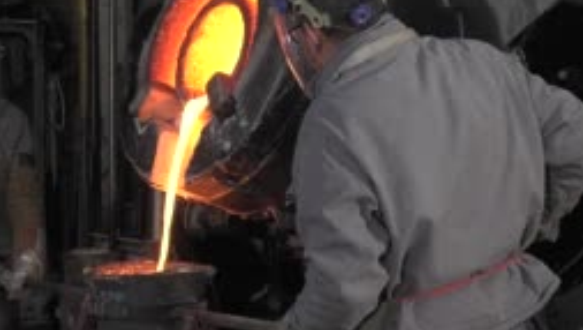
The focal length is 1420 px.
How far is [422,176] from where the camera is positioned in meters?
3.07

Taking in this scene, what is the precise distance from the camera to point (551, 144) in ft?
11.2

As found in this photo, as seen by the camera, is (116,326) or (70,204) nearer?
(116,326)

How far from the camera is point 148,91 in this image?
4411 millimetres

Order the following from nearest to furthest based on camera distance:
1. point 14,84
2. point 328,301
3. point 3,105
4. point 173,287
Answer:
point 328,301, point 173,287, point 3,105, point 14,84

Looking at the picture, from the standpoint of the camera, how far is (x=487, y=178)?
125 inches

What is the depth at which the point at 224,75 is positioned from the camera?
4203 millimetres

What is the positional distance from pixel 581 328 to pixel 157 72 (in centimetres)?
315

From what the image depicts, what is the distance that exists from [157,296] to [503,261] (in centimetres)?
106

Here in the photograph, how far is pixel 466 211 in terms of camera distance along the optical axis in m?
3.15

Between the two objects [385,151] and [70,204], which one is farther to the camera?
[70,204]

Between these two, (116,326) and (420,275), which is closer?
(420,275)

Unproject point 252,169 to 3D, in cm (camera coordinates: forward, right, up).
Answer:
(419, -12, -1)

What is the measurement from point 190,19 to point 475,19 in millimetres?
958

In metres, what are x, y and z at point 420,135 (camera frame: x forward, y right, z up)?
(3.08, 0.27, 0.06)

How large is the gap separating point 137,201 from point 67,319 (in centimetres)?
276

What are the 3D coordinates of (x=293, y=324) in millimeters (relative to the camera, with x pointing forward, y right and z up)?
(3168, 5, -353)

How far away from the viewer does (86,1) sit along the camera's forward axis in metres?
7.56

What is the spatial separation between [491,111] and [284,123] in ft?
3.41

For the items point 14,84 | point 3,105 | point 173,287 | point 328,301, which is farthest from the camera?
point 14,84

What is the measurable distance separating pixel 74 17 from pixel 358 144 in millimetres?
6607

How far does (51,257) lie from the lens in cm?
888

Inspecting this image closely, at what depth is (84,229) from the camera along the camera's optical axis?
841cm
